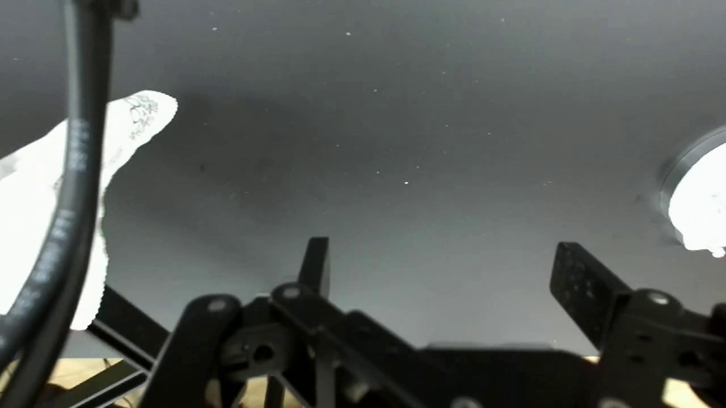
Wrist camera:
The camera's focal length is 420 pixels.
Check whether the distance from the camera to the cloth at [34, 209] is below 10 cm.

No

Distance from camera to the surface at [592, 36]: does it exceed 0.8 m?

No

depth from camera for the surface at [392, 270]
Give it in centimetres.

57.6 cm

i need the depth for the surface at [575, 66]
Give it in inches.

16.9 in

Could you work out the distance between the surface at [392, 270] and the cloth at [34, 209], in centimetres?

42.7 cm

